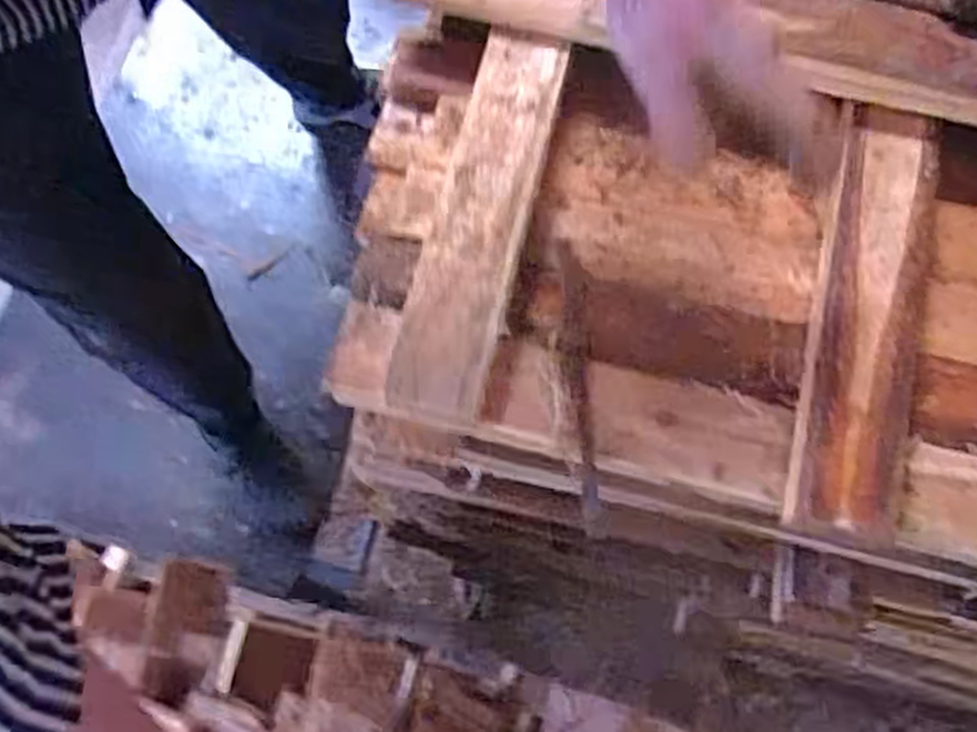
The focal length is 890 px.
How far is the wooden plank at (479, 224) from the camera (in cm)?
62.7
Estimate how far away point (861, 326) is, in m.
0.585
